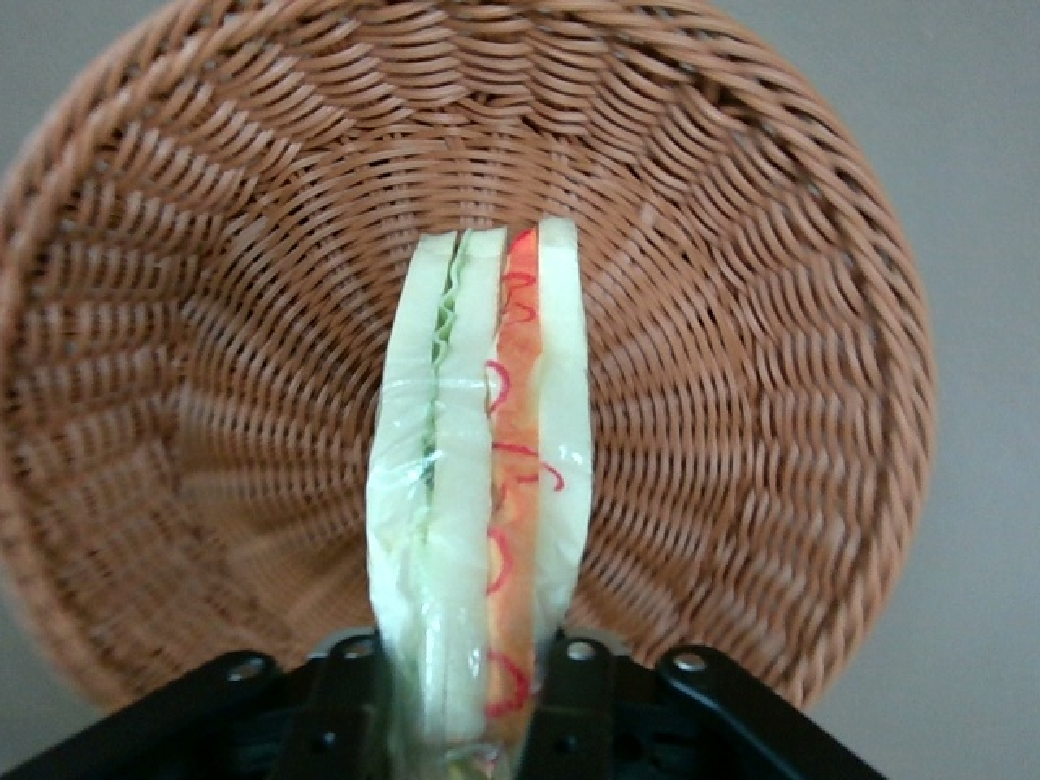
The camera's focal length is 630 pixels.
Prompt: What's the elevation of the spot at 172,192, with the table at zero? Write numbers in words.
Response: three centimetres

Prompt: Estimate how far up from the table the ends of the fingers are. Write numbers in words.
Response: nine centimetres

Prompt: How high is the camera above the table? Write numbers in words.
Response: twenty-four centimetres

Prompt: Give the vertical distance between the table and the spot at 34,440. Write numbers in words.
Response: five centimetres

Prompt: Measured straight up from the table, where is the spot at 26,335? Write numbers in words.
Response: five centimetres

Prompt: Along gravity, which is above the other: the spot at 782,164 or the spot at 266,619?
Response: the spot at 782,164

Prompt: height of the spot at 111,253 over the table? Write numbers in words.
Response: four centimetres

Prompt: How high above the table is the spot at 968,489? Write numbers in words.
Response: zero centimetres

